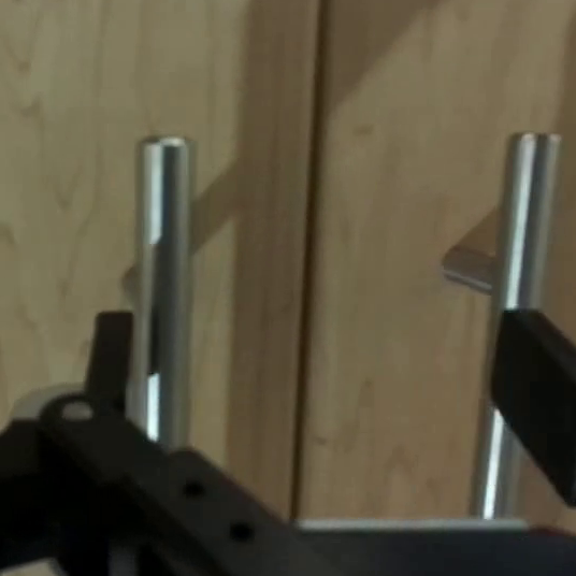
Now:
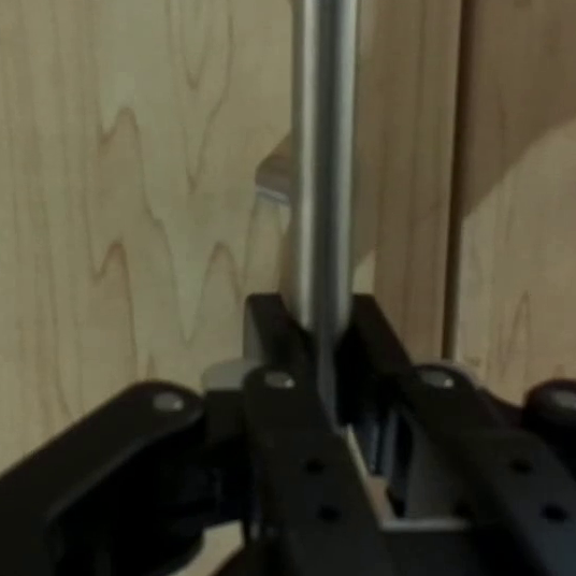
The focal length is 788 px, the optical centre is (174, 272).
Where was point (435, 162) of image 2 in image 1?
[286, 269]
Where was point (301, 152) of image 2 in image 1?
[141, 280]
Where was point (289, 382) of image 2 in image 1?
on the gripper
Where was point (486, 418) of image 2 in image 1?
on the gripper
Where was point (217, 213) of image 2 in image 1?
[87, 313]
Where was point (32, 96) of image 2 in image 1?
out of view
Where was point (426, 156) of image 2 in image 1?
[277, 263]
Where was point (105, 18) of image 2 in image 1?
out of view
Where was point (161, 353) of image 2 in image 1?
hidden
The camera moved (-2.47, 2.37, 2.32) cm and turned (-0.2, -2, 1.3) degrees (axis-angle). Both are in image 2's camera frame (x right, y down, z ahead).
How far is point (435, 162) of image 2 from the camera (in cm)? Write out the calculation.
Same point in image 1: (286, 269)
Lens distortion: small
Without the rotation = (286, 269) rotated by (0.2, 2, -1.3) degrees = (314, 263)
Parallax in x = 314 - 435 = -121 px
Pixels from centre = 314 - 174 = 140 px
Depth = (focal length · move right - pixels from centre · move ahead) / parallax = (788 · (-2.47) - 140 · 2.32) / (-121) = (-1946.36 - 324.8) / (-121) = -2271.16 / (-121) = 18.8 cm
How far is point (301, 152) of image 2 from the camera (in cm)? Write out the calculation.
Same point in image 1: (141, 280)
Lens distortion: small
Without the rotation = (141, 280) rotated by (0.2, 2, -1.3) degrees = (169, 278)
Parallax in x = 169 - 301 = -132 px
Pixels from centre = 169 - 174 = -5 px
Depth = (focal length · move right - pixels from centre · move ahead) / parallax = (788 · (-2.47) - (-5) · 2.32) / (-132) = (-1946.36 - (-11.6)) / (-132) = -1934.76 / (-132) = 14.7 cm
